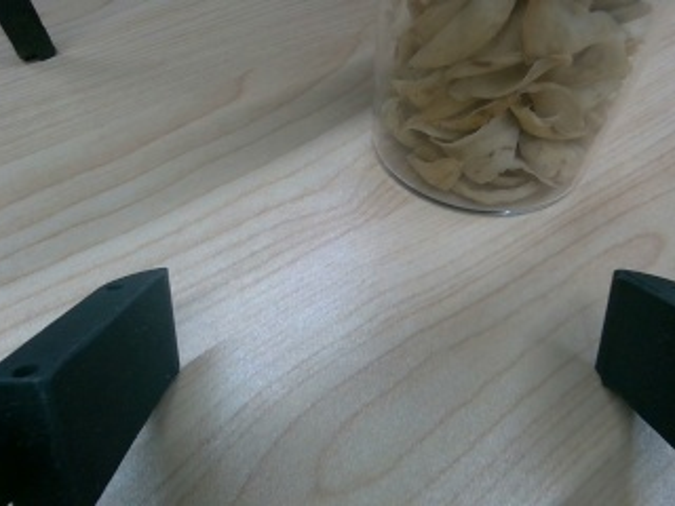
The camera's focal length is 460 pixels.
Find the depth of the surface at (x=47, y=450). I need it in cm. 5.8 cm
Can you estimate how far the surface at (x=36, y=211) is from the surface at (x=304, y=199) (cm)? 8.8 cm
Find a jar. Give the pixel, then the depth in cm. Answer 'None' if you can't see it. (x=505, y=100), 11.7 cm
